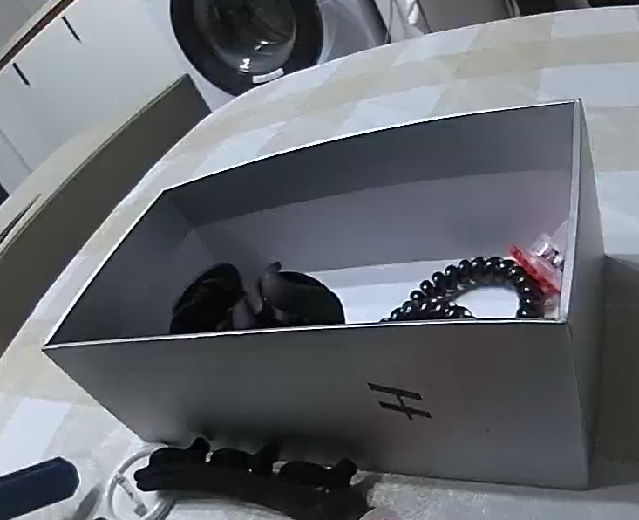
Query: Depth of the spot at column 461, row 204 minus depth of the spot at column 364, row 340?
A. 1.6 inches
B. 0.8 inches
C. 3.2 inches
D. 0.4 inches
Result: C.
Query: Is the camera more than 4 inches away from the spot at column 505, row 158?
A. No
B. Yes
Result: B.
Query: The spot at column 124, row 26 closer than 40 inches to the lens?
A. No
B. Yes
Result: A.
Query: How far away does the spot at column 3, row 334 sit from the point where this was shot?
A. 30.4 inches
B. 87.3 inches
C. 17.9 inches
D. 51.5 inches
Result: C.
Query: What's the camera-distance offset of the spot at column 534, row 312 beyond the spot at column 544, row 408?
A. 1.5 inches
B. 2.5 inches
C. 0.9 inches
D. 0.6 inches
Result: B.
